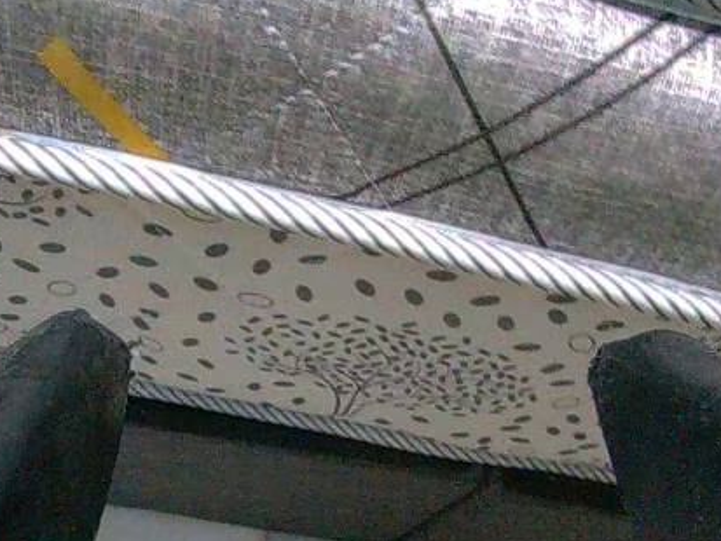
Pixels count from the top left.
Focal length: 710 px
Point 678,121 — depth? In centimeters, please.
approx. 16.6 cm
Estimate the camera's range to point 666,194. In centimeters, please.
approx. 17.4 cm
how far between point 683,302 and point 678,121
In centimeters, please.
approx. 4.9 cm
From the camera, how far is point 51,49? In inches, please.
approx. 6.1 in
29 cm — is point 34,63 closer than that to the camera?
yes
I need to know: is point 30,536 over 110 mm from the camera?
no
